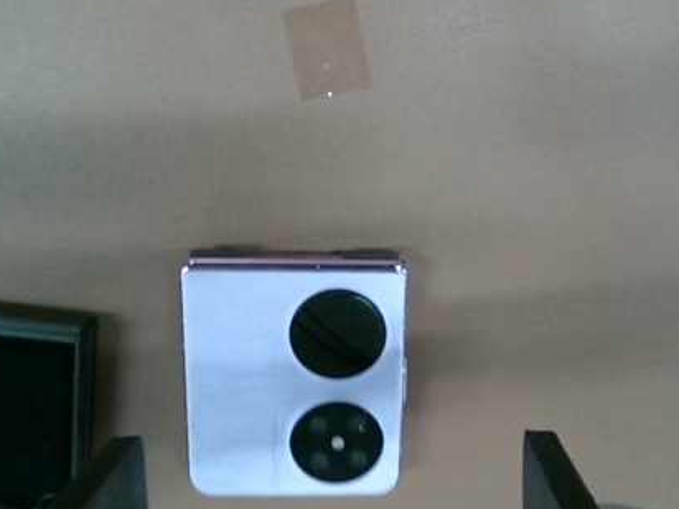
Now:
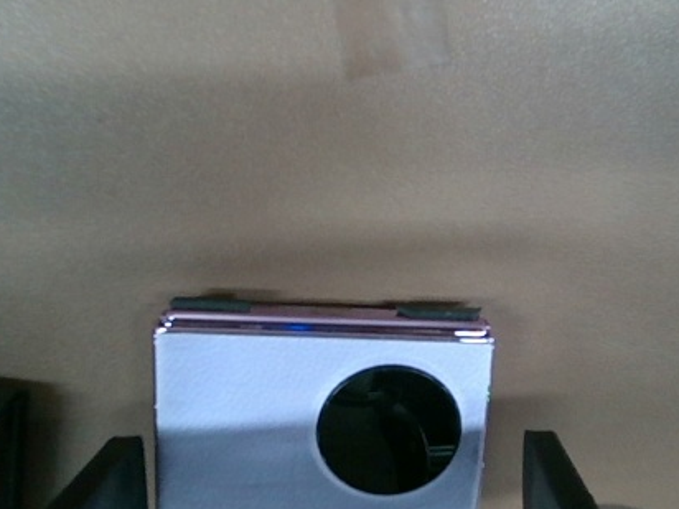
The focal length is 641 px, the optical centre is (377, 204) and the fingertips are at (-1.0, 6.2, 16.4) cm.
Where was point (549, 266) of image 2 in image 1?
[450, 224]
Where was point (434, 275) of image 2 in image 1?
[368, 231]
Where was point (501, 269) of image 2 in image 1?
[415, 226]
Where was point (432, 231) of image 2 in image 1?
[366, 201]
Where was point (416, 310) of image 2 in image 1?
[354, 254]
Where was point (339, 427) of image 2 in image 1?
[304, 333]
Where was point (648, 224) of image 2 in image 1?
[518, 194]
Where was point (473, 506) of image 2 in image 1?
[399, 387]
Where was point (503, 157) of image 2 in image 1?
[411, 149]
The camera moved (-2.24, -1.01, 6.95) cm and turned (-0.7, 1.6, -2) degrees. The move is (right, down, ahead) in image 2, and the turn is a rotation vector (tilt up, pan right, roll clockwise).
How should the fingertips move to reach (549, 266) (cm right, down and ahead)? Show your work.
Match in image 1: (450, 224)
Lens distortion: small
With the camera's turn undone = (450, 224) rotated by (0.7, -1.6, 2) degrees = (431, 218)
Parallax in x = 431 - 549 = -118 px
Pixels from centre = 431 - 377 = 54 px
Depth = (focal length * move right - pixels from centre * move ahead) / parallax = (641 * (-2.24) - 54 * 6.95) / (-118) = (-1435.84 - 375.3) / (-118) = -1811.14 / (-118) = 15.3 cm
Right of the camera = (x - centre x) * depth / focal length = (549 - 377) * 15.3 / 641 = 4.1 cm
Down from the camera = (y - centre y) * depth / focal length = (266 - 204) * 15.3 / 641 = 1.5 cm
From the fingertips = (right, down, depth) - fingertips = (4.1, 1.5, 15.3) - (-1.0, 6.2, 16.4) = (5.1, -4.7, -1.1) cm
Would the fingertips close on that exact spot? no
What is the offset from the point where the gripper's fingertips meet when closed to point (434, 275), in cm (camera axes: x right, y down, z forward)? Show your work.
Match in image 1: (368, 231)
Lens distortion: small
With the camera's turn undone = (368, 231) rotated by (0.7, -1.6, 2) degrees = (349, 223)
Parallax in x = 349 - 434 = -85 px
Pixels from centre = 349 - 377 = -28 px
Depth = (focal length * move right - pixels from centre * move ahead) / parallax = (641 * (-2.24) - (-28) * 6.95) / (-85) = (-1435.84 - (-194.6)) / (-85) = -1241.24 / (-85) = 14.6 cm
Right of the camera = (x - centre x) * depth / focal length = (434 - 377) * 14.6 / 641 = 1.3 cm
Down from the camera = (y - centre y) * depth / focal length = (275 - 204) * 14.6 / 641 = 1.6 cm
From the fingertips = (right, down, depth) - fingertips = (1.3, 1.6, 14.6) - (-1.0, 6.2, 16.4) = (2.3, -4.6, -1.8) cm
Would the fingertips close on that exact spot? no
